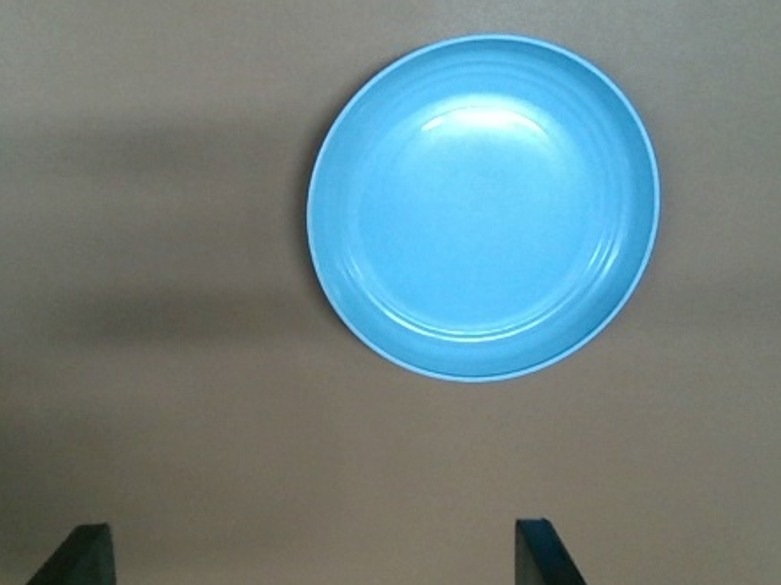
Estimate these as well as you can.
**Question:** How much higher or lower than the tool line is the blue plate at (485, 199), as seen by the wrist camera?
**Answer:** 3.2in up

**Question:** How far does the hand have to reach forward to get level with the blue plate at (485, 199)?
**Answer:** 9.6in

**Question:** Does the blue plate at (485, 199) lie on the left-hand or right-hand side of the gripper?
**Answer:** right

